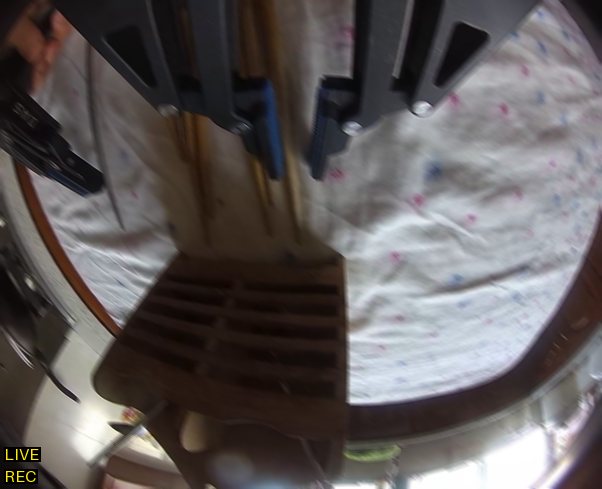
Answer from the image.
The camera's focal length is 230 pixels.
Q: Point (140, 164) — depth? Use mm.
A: 149
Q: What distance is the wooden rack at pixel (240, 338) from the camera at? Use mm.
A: 120
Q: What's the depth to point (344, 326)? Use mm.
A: 123
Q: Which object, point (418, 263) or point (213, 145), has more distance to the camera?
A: point (418, 263)
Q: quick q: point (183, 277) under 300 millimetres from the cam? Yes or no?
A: Yes
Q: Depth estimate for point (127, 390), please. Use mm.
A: 103
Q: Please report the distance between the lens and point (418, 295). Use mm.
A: 183
